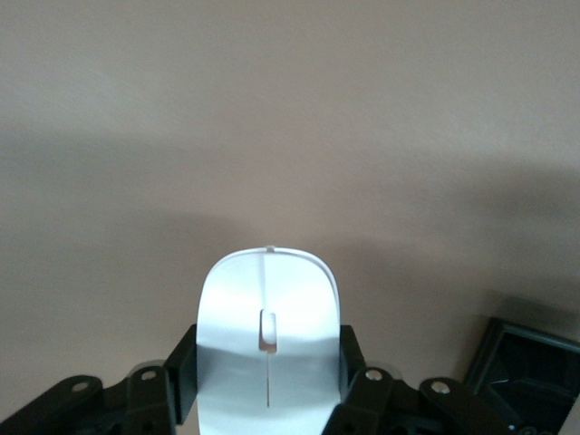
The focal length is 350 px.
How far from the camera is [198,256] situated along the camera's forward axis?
0.243 m

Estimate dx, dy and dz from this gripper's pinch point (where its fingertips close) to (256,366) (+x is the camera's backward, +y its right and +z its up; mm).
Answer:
(32, -4, 8)

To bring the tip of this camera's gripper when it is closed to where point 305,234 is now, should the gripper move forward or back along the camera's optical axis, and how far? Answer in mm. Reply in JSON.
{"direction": "forward", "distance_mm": 77}

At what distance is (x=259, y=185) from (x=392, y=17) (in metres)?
0.134

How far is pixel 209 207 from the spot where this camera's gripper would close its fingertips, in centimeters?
11.2

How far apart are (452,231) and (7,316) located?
32.1cm

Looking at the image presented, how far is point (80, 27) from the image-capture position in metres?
0.218

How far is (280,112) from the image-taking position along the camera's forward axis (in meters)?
0.227

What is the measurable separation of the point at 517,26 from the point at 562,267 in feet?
0.542

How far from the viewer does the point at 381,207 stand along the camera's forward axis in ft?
0.781

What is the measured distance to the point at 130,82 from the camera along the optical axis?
223 mm

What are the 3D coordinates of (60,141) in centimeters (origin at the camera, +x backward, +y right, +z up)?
(-23.0, -15.4, 5.3)

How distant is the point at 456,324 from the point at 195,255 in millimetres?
194

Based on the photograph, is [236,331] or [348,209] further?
[348,209]

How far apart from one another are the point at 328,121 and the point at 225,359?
15.9 cm

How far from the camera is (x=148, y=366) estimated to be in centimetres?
11.9

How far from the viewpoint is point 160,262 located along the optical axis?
0.244m

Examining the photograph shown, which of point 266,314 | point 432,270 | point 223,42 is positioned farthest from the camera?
point 432,270

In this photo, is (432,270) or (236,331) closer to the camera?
(236,331)

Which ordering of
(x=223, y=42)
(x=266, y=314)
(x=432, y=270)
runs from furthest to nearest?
(x=432, y=270) → (x=223, y=42) → (x=266, y=314)

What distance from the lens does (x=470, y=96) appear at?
22.5 centimetres

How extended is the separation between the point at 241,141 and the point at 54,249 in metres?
0.151

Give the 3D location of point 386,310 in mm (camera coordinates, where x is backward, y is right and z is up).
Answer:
(-251, 67, -64)

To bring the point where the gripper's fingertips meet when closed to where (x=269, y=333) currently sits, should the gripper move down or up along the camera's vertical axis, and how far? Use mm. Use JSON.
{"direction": "up", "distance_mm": 21}

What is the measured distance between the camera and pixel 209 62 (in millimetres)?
221

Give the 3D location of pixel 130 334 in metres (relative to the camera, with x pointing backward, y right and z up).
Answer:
(-0.253, -0.118, -0.082)
